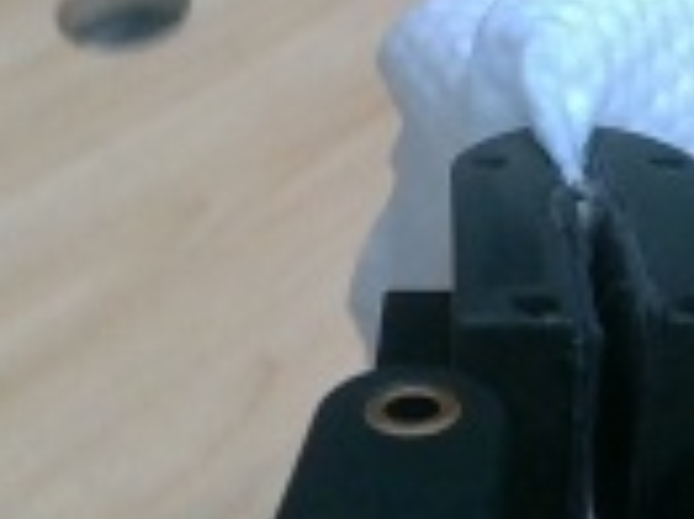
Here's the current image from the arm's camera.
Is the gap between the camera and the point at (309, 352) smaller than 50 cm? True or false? true
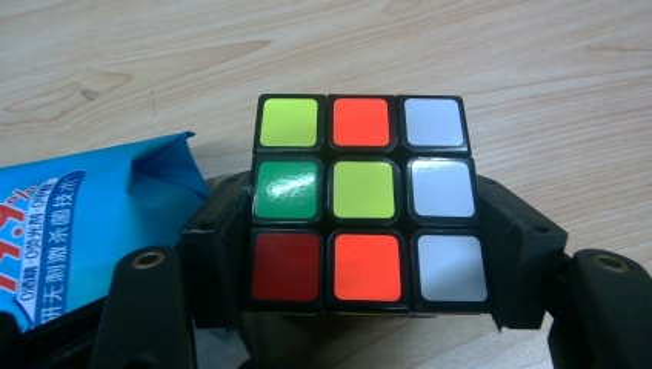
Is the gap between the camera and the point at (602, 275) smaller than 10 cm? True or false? true
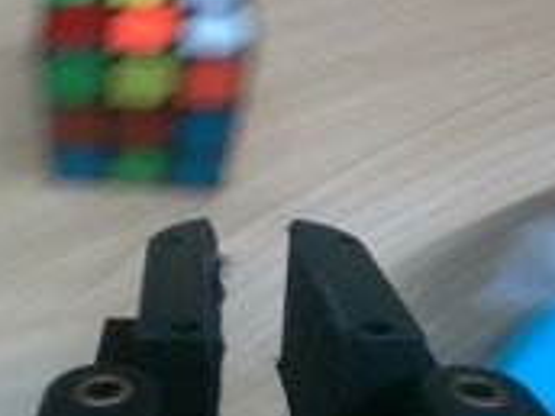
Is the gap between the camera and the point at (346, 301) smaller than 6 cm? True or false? false
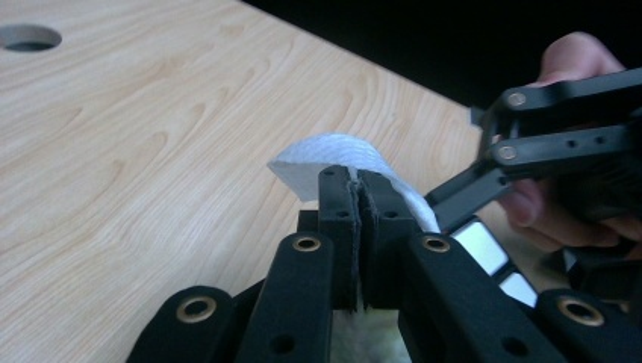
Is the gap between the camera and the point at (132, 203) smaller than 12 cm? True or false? false
